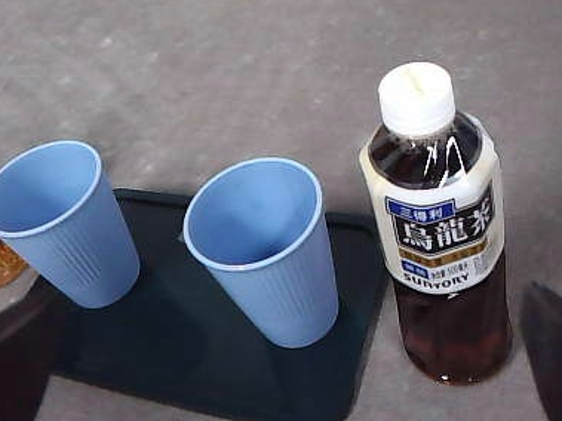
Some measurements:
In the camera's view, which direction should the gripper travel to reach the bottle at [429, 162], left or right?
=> right
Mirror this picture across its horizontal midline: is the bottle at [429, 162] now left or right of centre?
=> right
